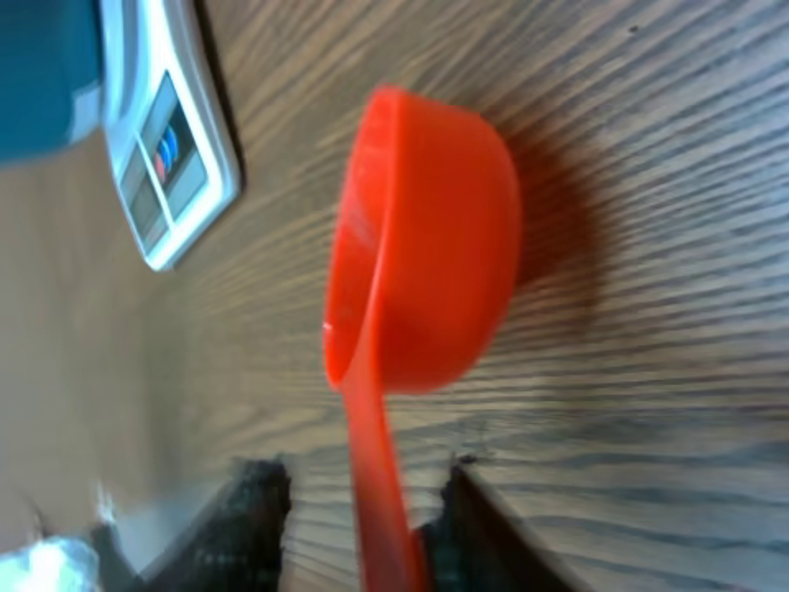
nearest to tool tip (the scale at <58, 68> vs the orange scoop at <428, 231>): orange scoop
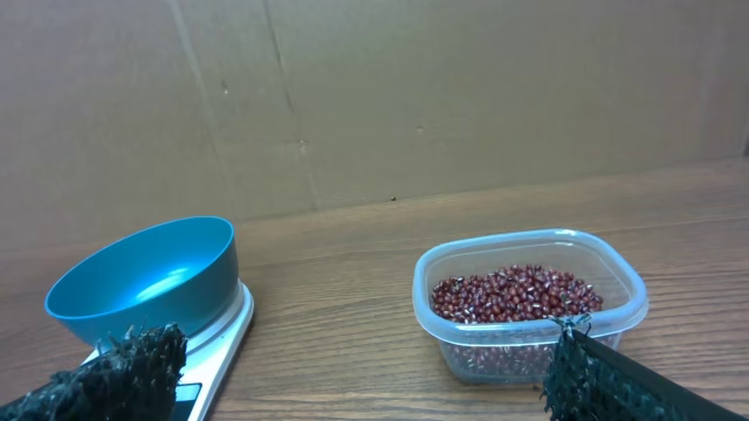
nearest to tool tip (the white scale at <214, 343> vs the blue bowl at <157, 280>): white scale
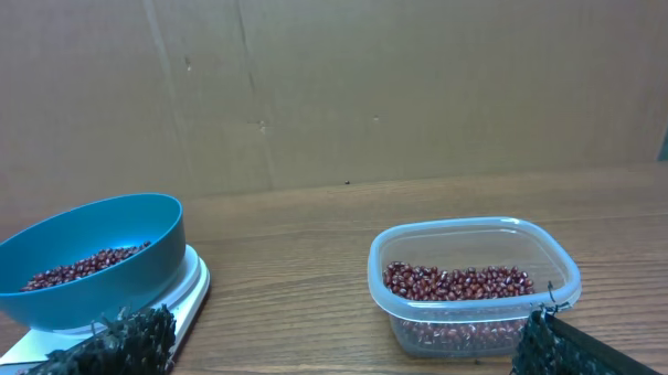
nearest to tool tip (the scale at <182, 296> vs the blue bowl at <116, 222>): scale
